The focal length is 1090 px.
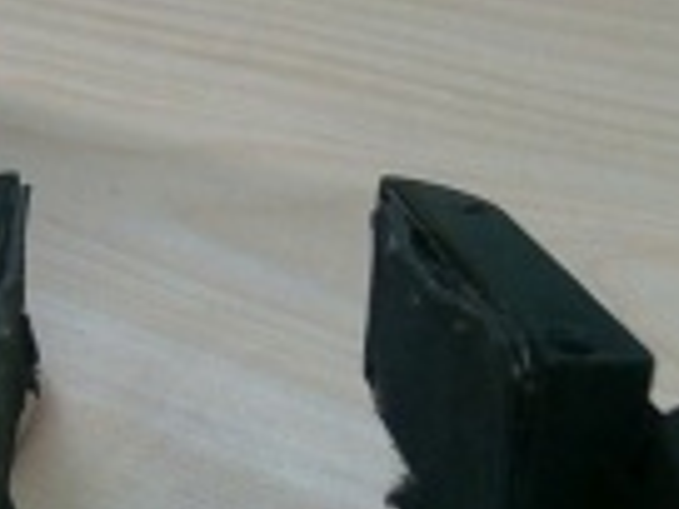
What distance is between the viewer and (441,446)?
0.292ft

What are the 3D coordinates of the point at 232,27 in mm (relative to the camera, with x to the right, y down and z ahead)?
(-29, -60, 286)

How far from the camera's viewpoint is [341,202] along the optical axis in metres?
0.250

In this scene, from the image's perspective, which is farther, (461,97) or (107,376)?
(461,97)

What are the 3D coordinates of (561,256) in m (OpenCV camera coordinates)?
(0.045, 0.000, 0.242)

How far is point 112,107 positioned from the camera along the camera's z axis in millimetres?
267

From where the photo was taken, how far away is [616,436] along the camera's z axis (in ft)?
0.258

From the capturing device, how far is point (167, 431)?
21.3 cm

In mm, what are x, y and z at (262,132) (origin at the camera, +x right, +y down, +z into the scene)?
(-19, -29, 262)

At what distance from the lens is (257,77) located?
0.900 ft

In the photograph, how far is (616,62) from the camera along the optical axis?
0.279m

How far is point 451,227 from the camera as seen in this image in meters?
0.096

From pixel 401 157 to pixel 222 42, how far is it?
6.0 cm

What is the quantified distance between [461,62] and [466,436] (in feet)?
0.668

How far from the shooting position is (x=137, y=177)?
0.830 feet

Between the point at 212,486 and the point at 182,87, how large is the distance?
0.357 feet

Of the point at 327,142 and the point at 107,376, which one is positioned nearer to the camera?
the point at 107,376

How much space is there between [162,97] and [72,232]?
0.047 m

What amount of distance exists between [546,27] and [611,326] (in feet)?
0.710

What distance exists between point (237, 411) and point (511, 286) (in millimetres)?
137
